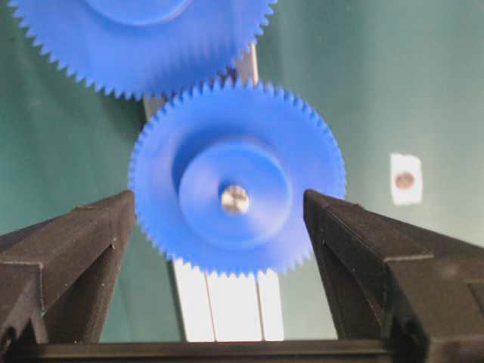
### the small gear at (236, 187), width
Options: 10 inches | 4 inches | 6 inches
4 inches

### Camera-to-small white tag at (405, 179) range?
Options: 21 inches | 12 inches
12 inches

